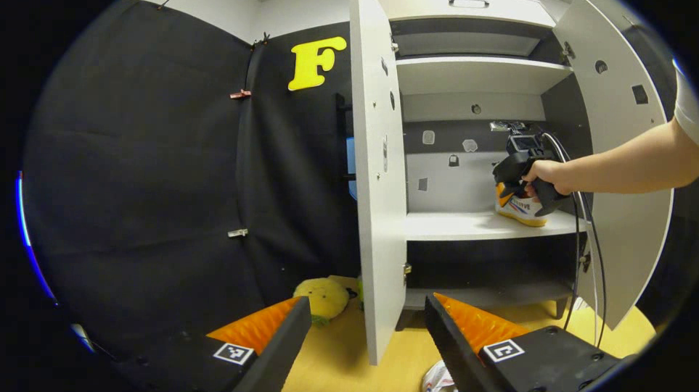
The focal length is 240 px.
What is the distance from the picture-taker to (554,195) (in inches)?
10.62

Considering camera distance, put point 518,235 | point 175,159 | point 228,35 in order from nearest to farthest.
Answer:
point 518,235
point 175,159
point 228,35

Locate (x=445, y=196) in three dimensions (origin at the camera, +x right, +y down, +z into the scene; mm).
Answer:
(309, 2, 706)

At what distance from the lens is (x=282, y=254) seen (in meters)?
1.00

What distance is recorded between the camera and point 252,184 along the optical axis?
38.57 inches

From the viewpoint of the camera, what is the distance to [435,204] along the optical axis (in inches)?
28.37

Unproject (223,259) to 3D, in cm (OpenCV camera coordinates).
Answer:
(-53.3, 30.2, 84.1)

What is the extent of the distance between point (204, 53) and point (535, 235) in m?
1.36

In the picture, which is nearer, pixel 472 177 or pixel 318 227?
pixel 472 177

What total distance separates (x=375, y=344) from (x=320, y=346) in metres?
0.29

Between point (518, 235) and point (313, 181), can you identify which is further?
point (313, 181)

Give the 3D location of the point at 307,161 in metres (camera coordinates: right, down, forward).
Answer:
(-0.175, -0.158, 0.935)

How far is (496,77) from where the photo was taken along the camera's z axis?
461 millimetres

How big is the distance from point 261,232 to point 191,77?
84.5 centimetres

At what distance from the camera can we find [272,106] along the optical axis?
0.95m

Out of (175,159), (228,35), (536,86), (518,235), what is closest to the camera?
(518,235)

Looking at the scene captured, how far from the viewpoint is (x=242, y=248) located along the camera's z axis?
3.124 feet

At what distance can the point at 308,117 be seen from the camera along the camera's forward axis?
914 mm

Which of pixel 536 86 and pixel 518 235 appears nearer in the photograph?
pixel 518 235

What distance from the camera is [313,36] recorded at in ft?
2.89

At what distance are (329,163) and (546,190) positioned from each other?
75.9cm

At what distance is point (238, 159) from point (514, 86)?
112.7 cm

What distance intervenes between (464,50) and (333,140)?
63.2cm
